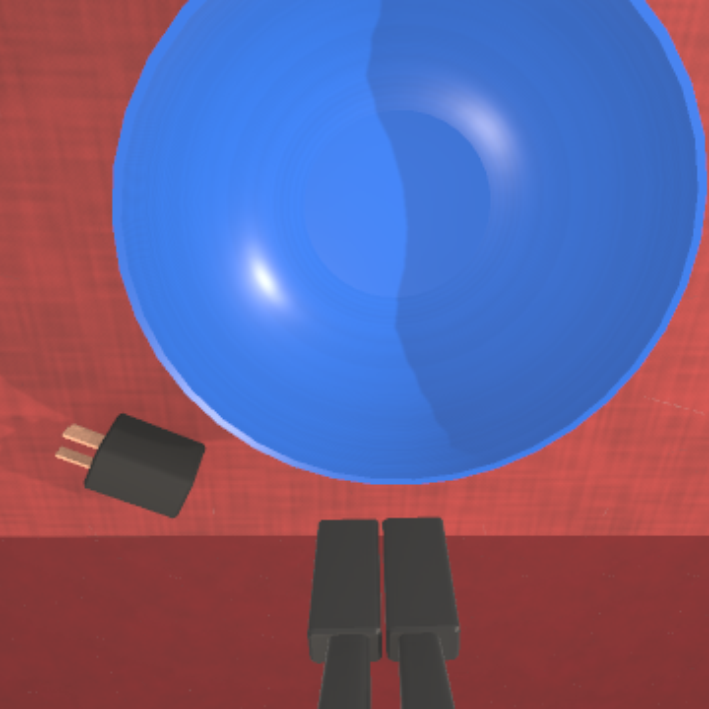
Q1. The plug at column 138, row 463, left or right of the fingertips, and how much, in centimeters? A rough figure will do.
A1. 11cm to the left

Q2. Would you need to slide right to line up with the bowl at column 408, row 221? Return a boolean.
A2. True

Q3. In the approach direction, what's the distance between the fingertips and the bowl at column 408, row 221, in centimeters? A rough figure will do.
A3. Approximately 18cm

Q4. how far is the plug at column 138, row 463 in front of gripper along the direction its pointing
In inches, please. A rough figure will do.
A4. Approximately 6in

